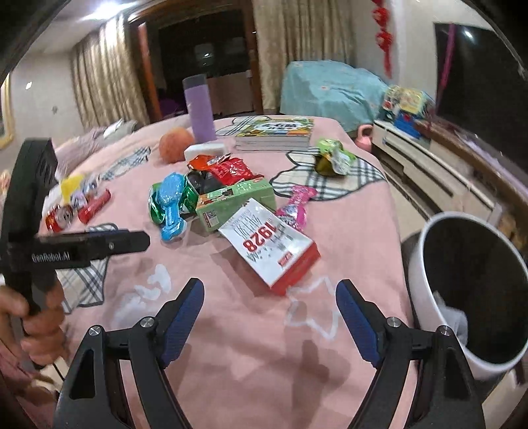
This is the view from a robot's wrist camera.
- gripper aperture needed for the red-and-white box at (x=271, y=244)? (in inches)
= 1.8
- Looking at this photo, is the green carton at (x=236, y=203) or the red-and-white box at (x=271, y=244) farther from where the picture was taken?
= green carton
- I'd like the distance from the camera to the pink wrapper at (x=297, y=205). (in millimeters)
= 237
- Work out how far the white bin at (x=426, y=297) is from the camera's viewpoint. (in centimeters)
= 11.4
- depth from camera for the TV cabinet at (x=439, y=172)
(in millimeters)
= 768
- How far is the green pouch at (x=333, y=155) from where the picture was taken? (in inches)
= 11.3
